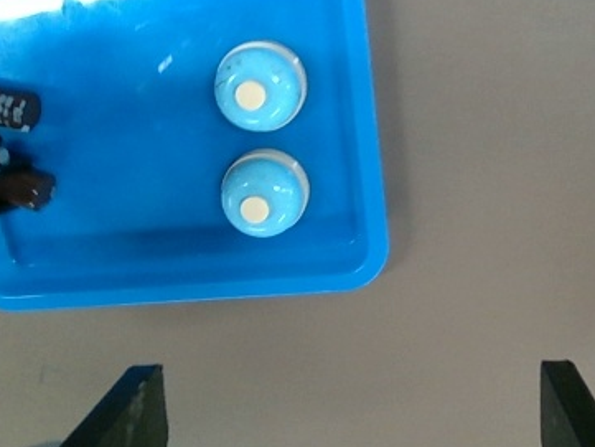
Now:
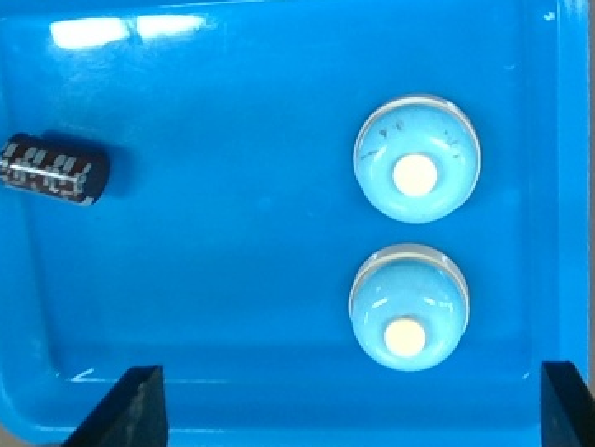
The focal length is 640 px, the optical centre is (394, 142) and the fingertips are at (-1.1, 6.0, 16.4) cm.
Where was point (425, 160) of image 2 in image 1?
[256, 85]
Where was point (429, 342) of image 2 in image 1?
[272, 213]
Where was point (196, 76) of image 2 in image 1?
[99, 34]
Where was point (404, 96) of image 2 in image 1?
[247, 42]
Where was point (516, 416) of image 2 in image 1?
[344, 264]
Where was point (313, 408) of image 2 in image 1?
[201, 269]
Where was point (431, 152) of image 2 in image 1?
[260, 80]
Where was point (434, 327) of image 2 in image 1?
[276, 202]
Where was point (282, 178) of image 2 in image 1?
[167, 106]
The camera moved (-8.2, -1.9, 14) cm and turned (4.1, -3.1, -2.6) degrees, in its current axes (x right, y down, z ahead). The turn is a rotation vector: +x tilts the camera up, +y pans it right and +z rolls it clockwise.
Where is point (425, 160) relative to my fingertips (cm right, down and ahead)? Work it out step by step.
In image 1: (256, 85)
Lens distortion: small
Without the rotation = (256, 85) rotated by (-4.1, 3.1, 2.6) degrees = (294, 126)
Shift in x = 294 - 425 = -131 px
Pixels from centre = 294 - 394 = -100 px
Depth = (focal length * move right - pixels from centre * move ahead) / shift = (640 * (-8.2) - (-100) * 14) / (-131) = (-5248 - (-1400)) / (-131) = -3848 / (-131) = 29.4 cm
Right of the camera = (x - centre x) * depth / focal length = (425 - 394) * 29.4 / 640 = 1.4 cm
Down from the camera = (y - centre y) * depth / focal length = (160 - 142) * 29.4 / 640 = 0.8 cm
From the fingertips = (right, down, depth) - fingertips = (1.4, 0.8, 29.4) - (-1.1, 6.0, 16.4) = (2.5, -5.2, 13.0) cm
Between the fingers? no
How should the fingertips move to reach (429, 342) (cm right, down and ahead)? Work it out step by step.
In image 1: (272, 213)
Lens distortion: small
Without the rotation = (272, 213) rotated by (-4.1, 3.1, 2.6) degrees = (302, 254)
Shift in x = 302 - 429 = -127 px
Pixels from centre = 302 - 394 = -92 px
Depth = (focal length * move right - pixels from centre * move ahead) / shift = (640 * (-8.2) - (-92) * 14) / (-127) = (-5248 - (-1288)) / (-127) = -3960 / (-127) = 31.2 cm
Right of the camera = (x - centre x) * depth / focal length = (429 - 394) * 31.2 / 640 = 1.7 cm
Down from the camera = (y - centre y) * depth / focal length = (342 - 142) * 31.2 / 640 = 9.8 cm
From the fingertips = (right, down, depth) - fingertips = (1.7, 9.8, 31.2) - (-1.1, 6.0, 16.4) = (2.8, 3.8, 14.8) cm
Between the fingers? no
